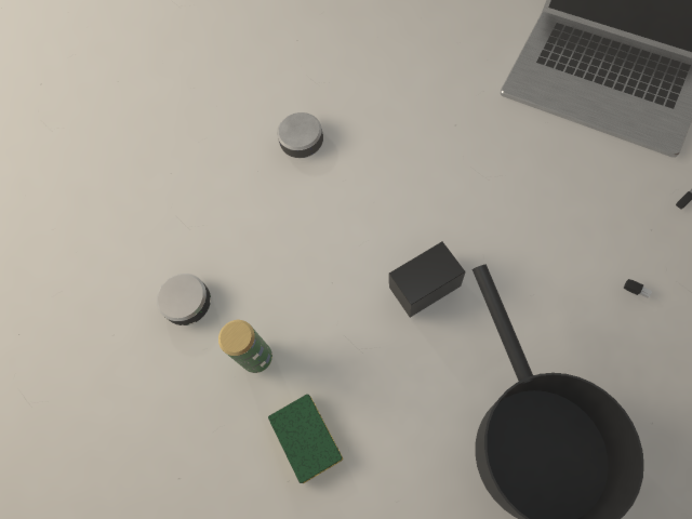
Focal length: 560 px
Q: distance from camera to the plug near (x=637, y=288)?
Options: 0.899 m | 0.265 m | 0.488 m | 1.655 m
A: 0.899 m
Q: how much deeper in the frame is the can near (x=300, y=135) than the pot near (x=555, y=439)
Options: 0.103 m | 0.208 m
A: 0.208 m
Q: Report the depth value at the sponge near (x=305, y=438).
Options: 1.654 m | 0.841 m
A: 0.841 m
